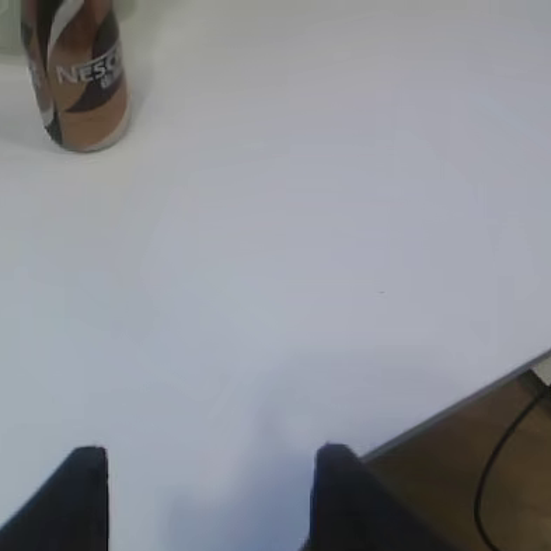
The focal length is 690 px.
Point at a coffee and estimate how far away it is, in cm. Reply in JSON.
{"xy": [79, 77], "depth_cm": 40.7}
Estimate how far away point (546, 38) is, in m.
0.509
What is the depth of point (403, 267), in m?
0.404
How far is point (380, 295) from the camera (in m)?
0.394
